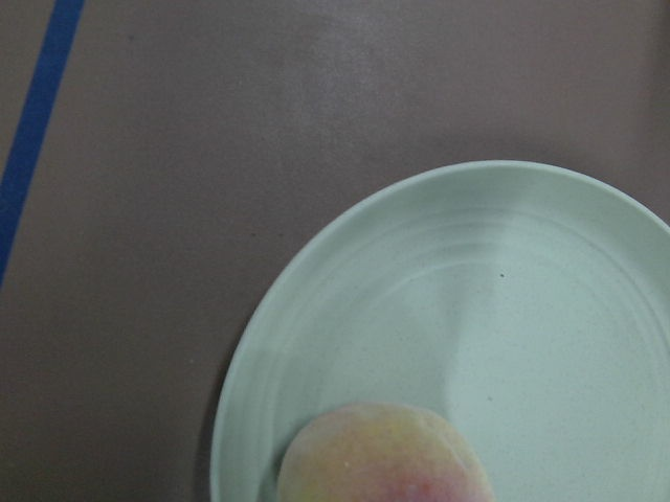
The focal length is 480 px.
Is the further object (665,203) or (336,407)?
(665,203)

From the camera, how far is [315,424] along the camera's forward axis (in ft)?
0.598

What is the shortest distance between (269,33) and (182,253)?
9.7cm

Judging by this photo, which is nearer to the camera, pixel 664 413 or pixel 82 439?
pixel 82 439

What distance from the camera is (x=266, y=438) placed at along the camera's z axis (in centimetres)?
17.9

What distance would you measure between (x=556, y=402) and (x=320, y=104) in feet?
0.547

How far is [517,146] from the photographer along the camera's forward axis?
22.0 cm

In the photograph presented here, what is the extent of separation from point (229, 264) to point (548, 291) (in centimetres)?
13.9

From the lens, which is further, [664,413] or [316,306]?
[664,413]

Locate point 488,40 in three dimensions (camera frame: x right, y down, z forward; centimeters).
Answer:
(6.9, -9.5, 21.8)

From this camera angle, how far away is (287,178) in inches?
7.85

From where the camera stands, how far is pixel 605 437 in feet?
0.719

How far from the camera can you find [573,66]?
22.7cm

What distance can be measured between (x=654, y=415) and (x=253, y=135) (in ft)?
0.719

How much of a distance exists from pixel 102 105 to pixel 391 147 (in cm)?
11.7

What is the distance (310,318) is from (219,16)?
0.127 meters

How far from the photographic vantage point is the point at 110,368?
185 mm

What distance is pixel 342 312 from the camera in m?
0.192

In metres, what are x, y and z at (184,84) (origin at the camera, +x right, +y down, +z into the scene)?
(-0.060, -0.066, 0.192)

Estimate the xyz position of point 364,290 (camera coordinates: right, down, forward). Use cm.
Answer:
(1.2, 1.7, 19.5)

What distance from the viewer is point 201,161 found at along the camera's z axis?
0.193 metres
